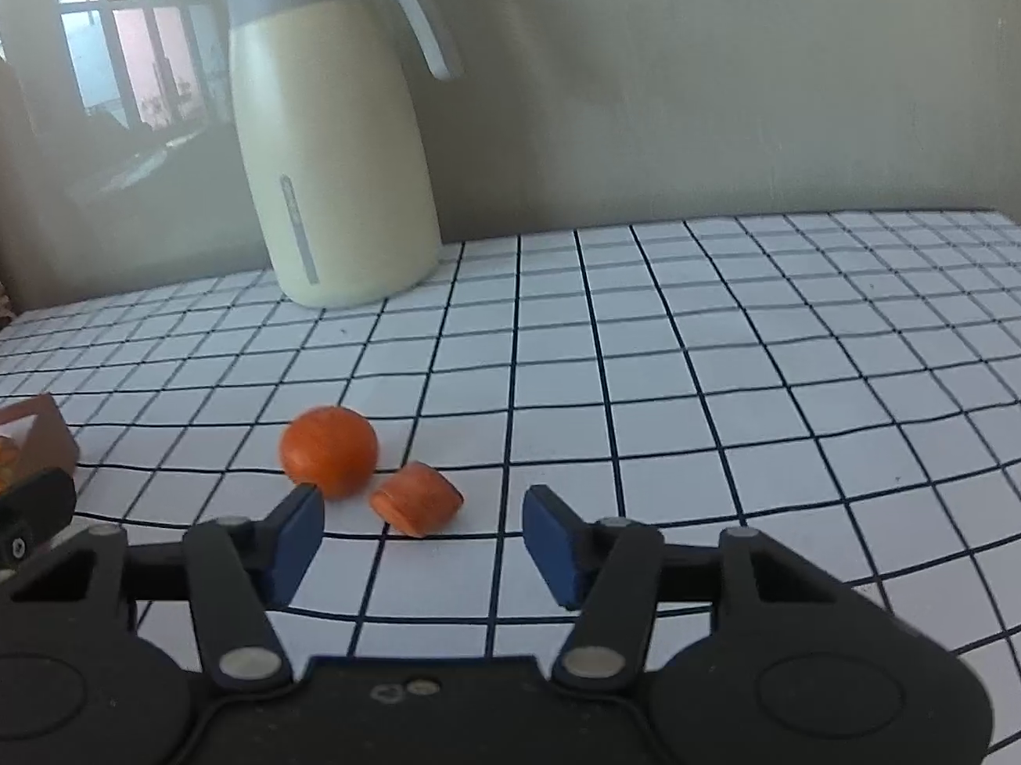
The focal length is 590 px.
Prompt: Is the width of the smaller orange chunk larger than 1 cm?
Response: Yes.

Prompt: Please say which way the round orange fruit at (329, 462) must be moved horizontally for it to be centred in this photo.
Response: right

